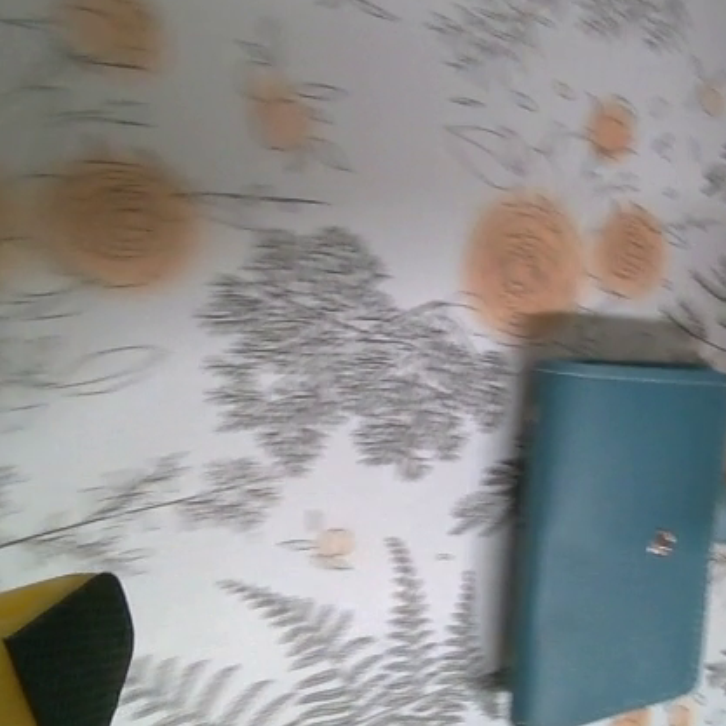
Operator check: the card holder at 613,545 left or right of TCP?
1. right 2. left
1
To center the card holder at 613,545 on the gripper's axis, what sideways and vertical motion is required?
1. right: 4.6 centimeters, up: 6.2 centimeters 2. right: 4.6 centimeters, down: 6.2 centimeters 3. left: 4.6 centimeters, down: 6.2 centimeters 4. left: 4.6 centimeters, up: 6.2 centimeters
2
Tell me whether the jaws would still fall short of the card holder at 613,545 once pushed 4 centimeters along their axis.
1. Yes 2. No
1
